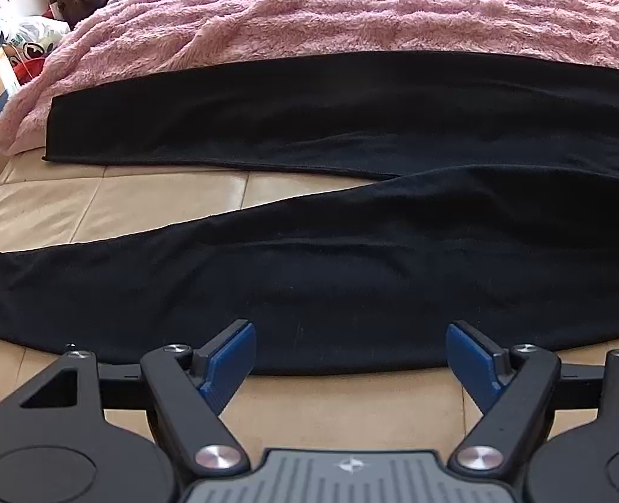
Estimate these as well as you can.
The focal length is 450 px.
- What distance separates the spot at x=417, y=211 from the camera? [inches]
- About 16.0 inches.
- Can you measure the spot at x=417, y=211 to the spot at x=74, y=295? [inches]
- About 13.6 inches.
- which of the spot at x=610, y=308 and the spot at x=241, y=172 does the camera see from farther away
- The spot at x=241, y=172.
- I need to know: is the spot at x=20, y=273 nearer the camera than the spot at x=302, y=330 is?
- No.
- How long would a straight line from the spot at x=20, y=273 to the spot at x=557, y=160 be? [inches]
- About 23.9 inches.
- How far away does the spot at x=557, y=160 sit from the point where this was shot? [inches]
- About 16.9 inches.
